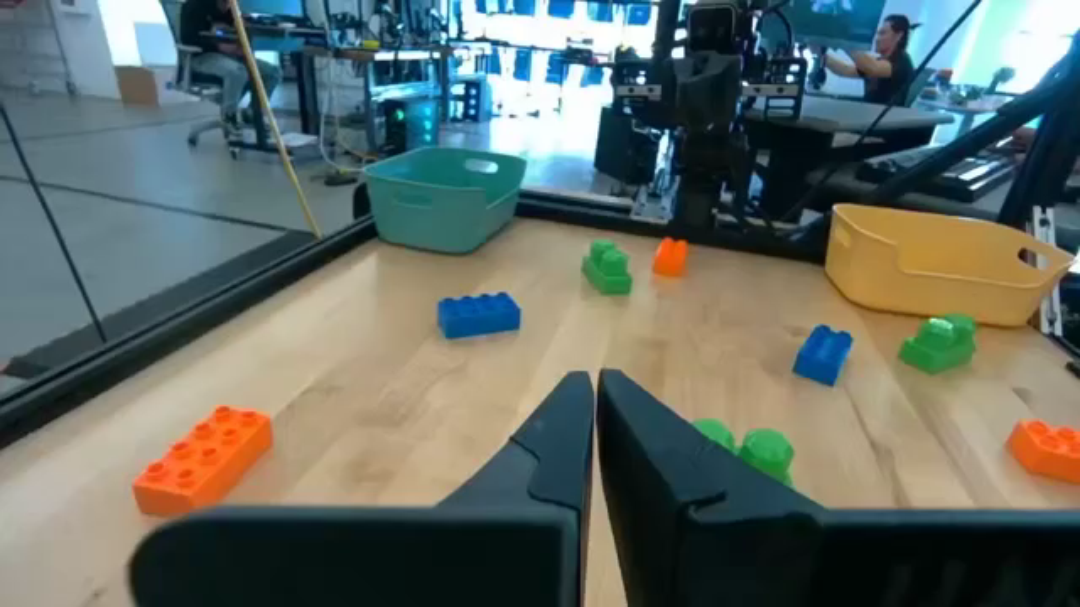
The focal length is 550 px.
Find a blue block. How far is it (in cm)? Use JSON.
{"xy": [481, 314], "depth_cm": 44.9}
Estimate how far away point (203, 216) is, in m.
3.101
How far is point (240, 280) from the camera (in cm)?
46.3
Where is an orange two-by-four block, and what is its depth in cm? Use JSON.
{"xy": [189, 479], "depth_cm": 26.2}
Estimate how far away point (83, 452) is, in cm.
29.5
